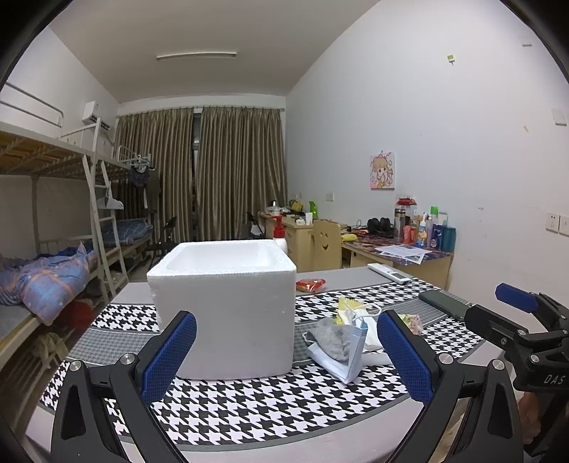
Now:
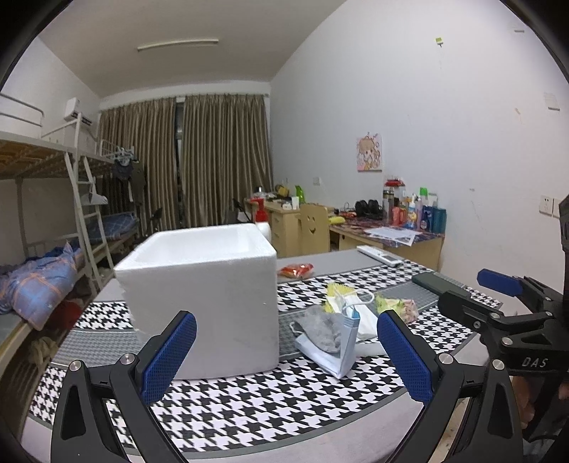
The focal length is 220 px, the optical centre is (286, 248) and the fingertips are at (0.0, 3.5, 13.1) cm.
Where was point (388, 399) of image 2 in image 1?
[391, 404]
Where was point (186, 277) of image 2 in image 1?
[214, 286]
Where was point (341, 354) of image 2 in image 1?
[349, 361]
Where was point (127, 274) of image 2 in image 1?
[159, 280]
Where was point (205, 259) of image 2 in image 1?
[232, 270]
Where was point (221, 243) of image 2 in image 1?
[243, 256]
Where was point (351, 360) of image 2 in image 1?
[358, 368]
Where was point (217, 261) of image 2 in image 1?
[243, 273]
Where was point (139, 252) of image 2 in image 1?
[168, 260]
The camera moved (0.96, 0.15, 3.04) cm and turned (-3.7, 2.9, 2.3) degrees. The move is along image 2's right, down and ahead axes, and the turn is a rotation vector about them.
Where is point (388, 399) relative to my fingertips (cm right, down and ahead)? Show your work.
Match in image 1: (391, 404)
Lens distortion: too large to triangulate
Depth by eye ≈ 19.3 cm
Right of the camera ≈ 12.1 cm
Down from the camera ≈ 17.9 cm
Offset = (right, down, depth) - fingertips = (12.1, 17.9, 19.3) - (0.0, 3.5, 13.1) = (12.1, 14.4, 6.2) cm
Would the fingertips close on that exact spot? no
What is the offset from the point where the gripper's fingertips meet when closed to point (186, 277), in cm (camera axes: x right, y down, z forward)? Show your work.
Match in image 1: (214, 286)
Lens distortion: too large to triangulate
Depth by eye ≈ 19.7 cm
Right of the camera ≈ -9.7 cm
Down from the camera ≈ 2.9 cm
Offset = (right, down, depth) - fingertips = (-9.7, 2.9, 19.7) - (0.0, 3.5, 13.1) = (-9.7, -0.6, 6.6) cm
Would the fingertips close on that exact spot? no
